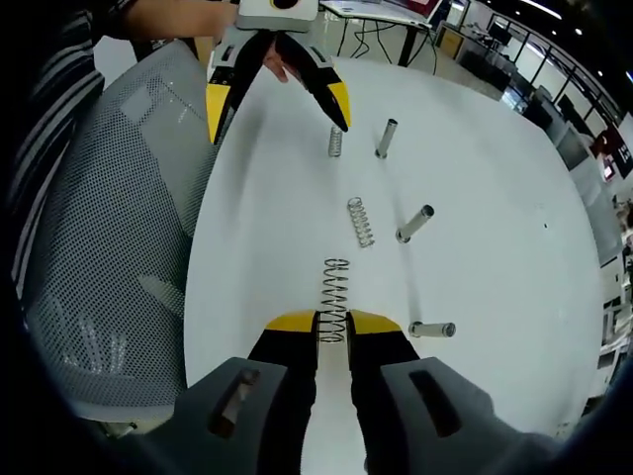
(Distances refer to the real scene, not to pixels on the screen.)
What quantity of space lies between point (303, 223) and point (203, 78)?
0.278m

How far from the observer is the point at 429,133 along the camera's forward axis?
32.4 centimetres

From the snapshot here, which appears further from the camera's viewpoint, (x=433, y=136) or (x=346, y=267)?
(x=433, y=136)

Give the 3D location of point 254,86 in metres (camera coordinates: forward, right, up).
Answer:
(0.352, -0.147, 0.295)

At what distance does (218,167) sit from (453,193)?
0.326 m

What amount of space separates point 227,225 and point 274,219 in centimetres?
5.1

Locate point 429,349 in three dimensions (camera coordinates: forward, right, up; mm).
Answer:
(163, 104, -121)

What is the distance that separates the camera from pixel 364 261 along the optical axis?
7.94 inches

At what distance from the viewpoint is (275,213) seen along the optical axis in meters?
0.217

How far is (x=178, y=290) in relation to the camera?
189 mm

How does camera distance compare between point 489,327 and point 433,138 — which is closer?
point 489,327

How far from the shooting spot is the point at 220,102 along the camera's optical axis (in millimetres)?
123

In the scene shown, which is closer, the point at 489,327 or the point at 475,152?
the point at 489,327

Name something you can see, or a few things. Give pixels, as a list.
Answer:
- grey mesh chair [110,219]

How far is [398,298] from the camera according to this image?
0.187 metres

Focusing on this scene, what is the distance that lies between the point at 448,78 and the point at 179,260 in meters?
3.704

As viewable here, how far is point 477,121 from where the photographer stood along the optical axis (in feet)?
1.311

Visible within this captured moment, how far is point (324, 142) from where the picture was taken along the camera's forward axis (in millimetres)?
276
